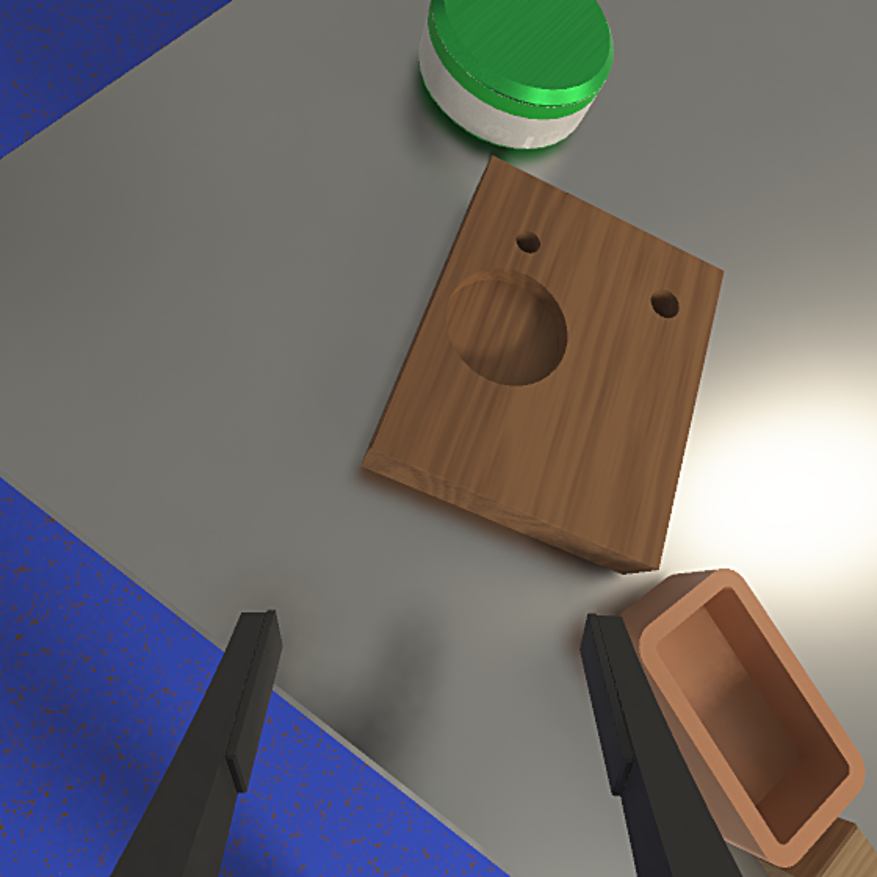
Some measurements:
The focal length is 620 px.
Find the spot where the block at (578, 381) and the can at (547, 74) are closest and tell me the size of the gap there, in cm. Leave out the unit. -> 2.6
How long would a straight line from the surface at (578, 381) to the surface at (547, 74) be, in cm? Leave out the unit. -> 13.5
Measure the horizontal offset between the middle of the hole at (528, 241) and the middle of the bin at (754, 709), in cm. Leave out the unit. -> 19.0
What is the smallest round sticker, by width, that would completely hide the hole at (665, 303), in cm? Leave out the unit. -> 1.3
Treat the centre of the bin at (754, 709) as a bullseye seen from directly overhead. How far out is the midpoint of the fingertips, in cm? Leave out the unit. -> 13.1
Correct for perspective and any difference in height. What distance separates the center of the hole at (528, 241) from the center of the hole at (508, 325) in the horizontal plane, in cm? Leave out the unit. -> 3.9
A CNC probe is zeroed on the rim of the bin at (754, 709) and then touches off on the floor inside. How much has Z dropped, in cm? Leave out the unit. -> 2.2
